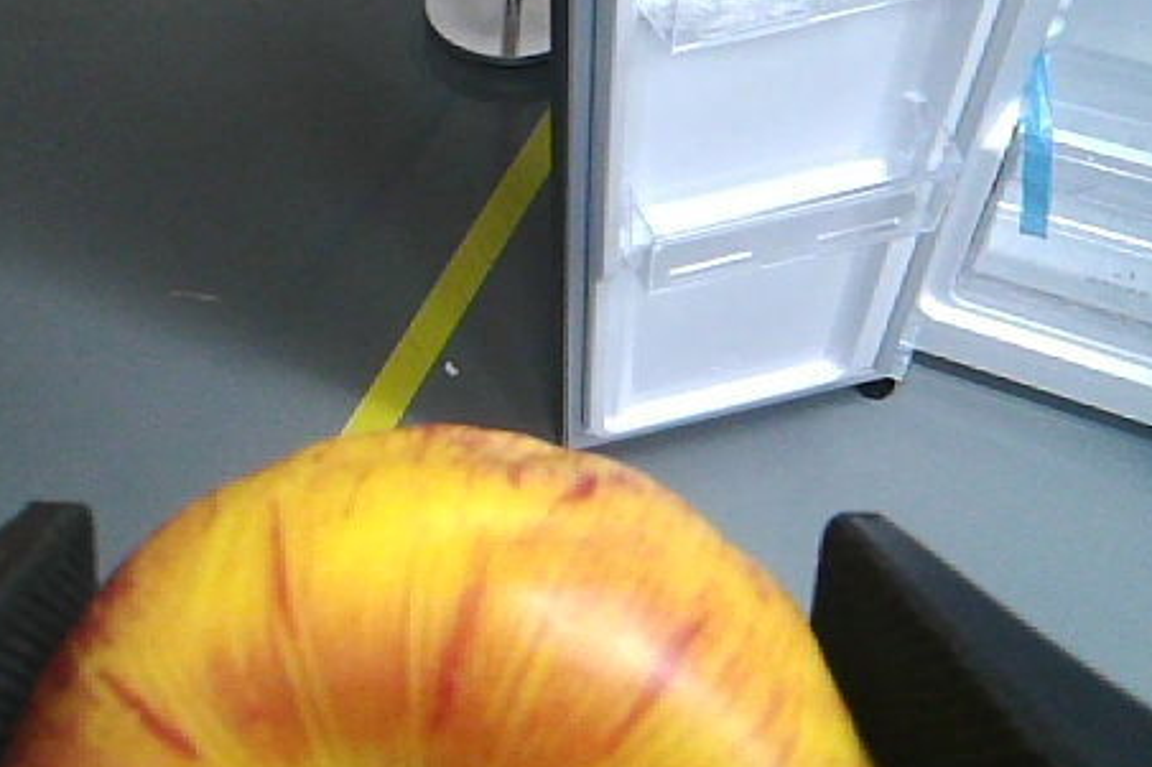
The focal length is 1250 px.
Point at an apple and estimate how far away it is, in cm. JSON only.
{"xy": [434, 681], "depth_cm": 8.6}
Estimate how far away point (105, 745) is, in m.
0.088
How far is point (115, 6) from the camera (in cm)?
201.5
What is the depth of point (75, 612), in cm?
10.4
